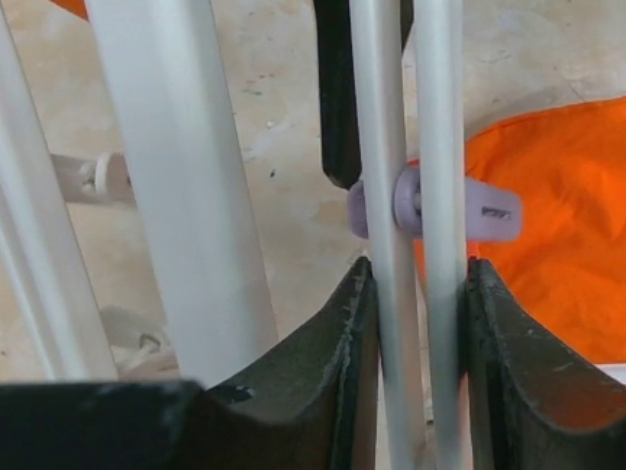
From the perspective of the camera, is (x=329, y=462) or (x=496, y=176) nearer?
(x=329, y=462)

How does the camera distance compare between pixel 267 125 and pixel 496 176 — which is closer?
pixel 496 176

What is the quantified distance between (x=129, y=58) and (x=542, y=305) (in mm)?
211

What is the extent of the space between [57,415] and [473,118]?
289mm

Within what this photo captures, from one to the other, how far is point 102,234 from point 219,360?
208 mm

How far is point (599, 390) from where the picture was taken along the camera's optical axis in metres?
0.071

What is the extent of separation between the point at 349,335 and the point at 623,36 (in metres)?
0.263

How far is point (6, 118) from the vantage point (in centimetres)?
16.5

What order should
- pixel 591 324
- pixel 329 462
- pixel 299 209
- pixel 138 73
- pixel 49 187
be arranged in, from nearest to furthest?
pixel 329 462, pixel 138 73, pixel 49 187, pixel 591 324, pixel 299 209

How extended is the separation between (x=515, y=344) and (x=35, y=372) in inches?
12.40

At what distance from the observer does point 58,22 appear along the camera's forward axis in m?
0.360

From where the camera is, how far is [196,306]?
0.513 feet

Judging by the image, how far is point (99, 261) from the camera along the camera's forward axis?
1.139 feet

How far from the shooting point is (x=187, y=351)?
16.3cm

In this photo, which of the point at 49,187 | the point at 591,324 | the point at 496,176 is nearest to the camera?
the point at 49,187

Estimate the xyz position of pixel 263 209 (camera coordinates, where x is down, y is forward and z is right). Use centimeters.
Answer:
(-1.3, 32.6, -2.4)

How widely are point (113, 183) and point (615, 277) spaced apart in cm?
21.2

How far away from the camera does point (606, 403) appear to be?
6.6 centimetres

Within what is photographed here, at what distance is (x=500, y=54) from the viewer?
30.0 centimetres

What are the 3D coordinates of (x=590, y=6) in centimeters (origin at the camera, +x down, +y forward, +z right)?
(-11.5, 28.9, 13.8)

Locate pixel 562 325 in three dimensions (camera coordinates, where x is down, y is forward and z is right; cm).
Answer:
(4.2, 27.4, 11.4)

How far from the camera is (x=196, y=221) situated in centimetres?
14.7

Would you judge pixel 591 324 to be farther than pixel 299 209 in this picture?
No
